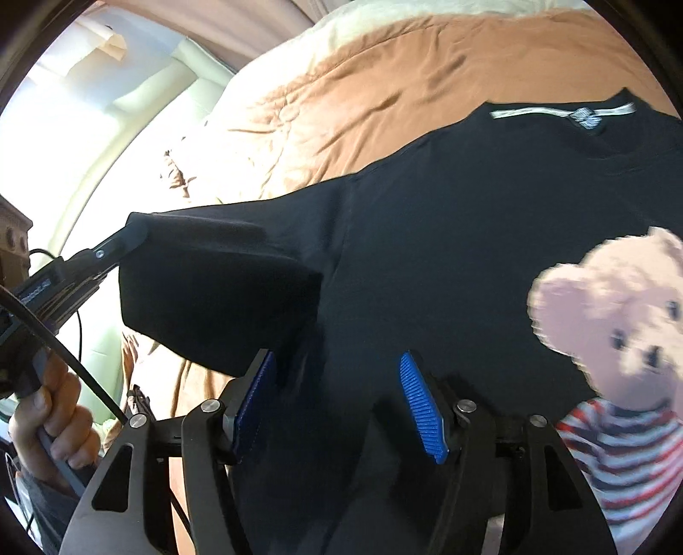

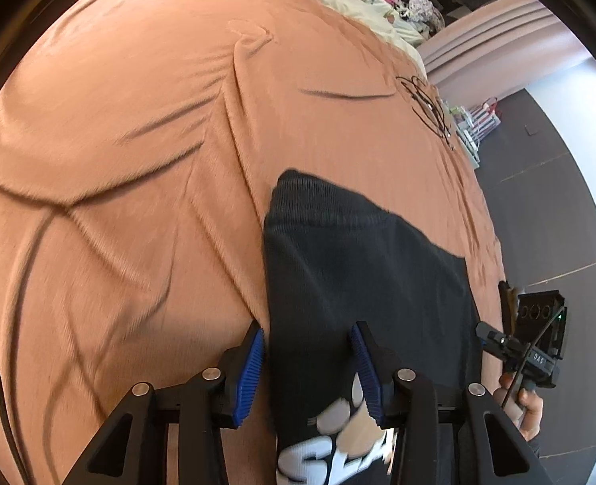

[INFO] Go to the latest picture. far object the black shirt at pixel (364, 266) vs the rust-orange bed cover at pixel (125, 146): The black shirt.
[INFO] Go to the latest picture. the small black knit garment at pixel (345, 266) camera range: 13.6cm.
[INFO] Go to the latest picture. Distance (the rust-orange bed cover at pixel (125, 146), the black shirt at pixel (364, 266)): 15.5cm.
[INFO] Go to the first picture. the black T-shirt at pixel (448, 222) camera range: 15.6cm.
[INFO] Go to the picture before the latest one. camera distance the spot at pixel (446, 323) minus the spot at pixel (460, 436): 7.6cm.
